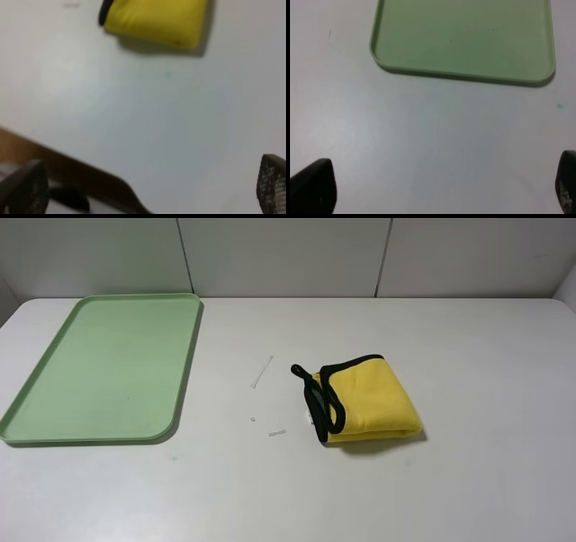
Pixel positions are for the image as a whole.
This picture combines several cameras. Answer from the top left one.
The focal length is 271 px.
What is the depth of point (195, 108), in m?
0.388
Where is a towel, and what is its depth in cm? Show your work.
Pixel: (156, 20)
Endpoints: (99, 24), (203, 24)
Span in pixels = 203 - 99 = 104 px
Physical span ≈ 15.9 cm
Distance from the camera = focal length × physical span / span in pixels = 271 × 15.9 / 104 = 41.4 cm
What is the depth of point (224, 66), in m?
0.395
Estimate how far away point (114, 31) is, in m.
0.402
